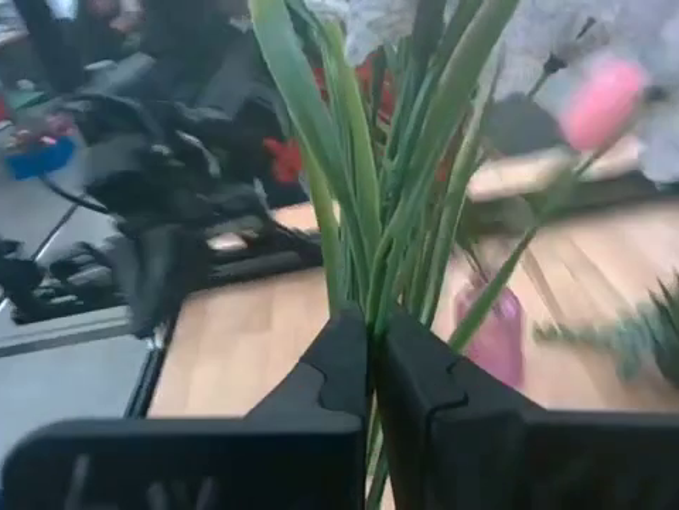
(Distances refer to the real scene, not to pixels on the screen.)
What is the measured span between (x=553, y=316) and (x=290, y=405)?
0.514 m

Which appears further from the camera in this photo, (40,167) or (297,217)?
(40,167)

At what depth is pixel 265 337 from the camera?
57.7 centimetres

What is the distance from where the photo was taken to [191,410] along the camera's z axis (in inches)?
20.00

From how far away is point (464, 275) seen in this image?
58.5 cm

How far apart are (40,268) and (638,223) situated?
0.855 meters

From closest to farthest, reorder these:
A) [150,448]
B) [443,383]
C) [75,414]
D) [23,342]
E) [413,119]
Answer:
[150,448]
[443,383]
[413,119]
[75,414]
[23,342]

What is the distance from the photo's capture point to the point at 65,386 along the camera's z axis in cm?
170.6

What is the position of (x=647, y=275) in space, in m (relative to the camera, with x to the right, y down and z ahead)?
(0.348, 0.023, 0.532)

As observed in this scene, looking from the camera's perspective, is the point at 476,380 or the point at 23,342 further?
the point at 23,342

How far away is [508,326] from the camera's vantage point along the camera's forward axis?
0.396m

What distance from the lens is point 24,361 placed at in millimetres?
1874

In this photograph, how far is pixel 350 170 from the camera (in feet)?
0.373

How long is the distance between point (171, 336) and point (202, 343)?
0.181 ft

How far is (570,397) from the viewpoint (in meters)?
0.436

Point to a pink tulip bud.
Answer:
(604, 104)

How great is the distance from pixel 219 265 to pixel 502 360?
43.4 cm

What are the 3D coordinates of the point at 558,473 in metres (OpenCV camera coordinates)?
(0.017, 0.017, 0.036)
